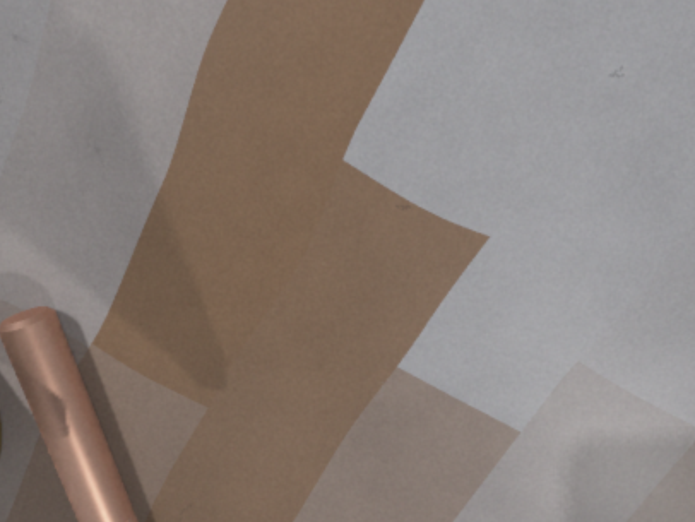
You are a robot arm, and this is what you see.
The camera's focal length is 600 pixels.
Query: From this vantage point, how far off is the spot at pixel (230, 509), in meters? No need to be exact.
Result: 0.14 m.
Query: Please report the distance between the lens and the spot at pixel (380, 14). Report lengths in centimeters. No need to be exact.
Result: 11 cm.
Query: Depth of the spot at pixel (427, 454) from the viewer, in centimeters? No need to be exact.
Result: 14 cm.
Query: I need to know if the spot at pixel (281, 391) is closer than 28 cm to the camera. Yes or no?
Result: Yes.
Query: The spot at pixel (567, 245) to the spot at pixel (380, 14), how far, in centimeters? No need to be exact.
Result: 6 cm.
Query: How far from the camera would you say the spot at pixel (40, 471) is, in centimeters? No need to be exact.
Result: 14 cm.
